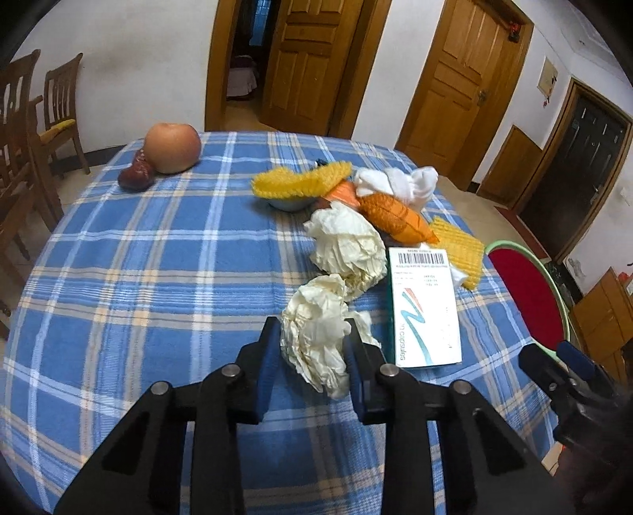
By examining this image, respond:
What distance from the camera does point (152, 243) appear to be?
0.18 metres

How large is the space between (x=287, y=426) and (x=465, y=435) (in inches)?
4.05

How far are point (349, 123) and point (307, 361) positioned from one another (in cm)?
165.5

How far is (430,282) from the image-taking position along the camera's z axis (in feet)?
0.53

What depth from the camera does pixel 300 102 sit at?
1668mm

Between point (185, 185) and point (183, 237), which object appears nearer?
point (183, 237)

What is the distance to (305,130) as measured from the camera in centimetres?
178.5

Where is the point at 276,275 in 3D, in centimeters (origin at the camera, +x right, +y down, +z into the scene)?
(-2.9, 1.0, 18.7)

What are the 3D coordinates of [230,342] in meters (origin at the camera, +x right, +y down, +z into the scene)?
(-0.053, 0.051, 0.144)

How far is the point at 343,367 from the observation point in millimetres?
97

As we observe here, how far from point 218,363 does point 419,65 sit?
1.85 metres

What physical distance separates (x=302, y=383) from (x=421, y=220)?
5.77 inches

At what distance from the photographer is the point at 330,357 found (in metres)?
0.10

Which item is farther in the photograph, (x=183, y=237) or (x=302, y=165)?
(x=302, y=165)

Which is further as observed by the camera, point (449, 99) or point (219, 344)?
point (449, 99)

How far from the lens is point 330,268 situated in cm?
15.2

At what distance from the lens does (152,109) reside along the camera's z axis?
1.06m

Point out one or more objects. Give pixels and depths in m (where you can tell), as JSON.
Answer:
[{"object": "white cloth", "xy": [408, 184], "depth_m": 0.200}, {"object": "crumpled paper wad", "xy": [317, 337], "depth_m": 0.106}, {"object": "apple", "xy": [172, 147], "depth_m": 0.224}, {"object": "yellow foam net", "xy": [301, 180]}, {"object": "orange wrapper", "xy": [400, 216], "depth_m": 0.169}, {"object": "dark red fruit", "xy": [137, 176], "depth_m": 0.210}]
